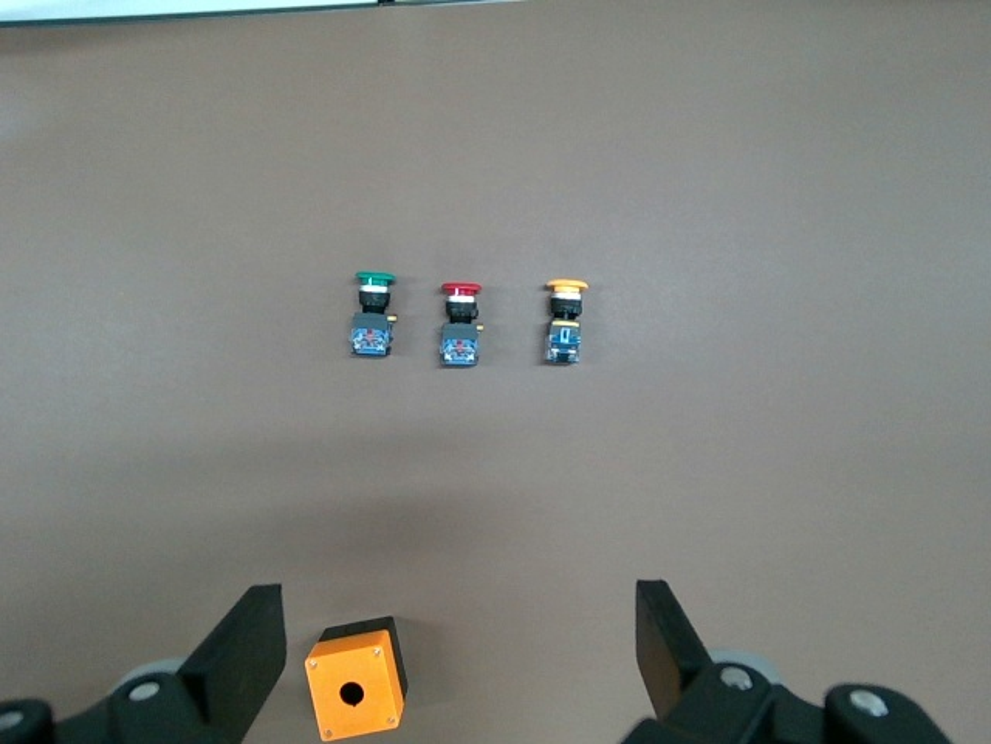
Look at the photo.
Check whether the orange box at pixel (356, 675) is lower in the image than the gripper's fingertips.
Yes.
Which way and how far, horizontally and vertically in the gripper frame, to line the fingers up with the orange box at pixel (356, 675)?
11.5 cm to the left; 25.5 cm down.
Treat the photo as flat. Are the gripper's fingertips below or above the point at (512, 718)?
Above.
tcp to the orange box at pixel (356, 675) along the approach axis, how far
35.1 cm.
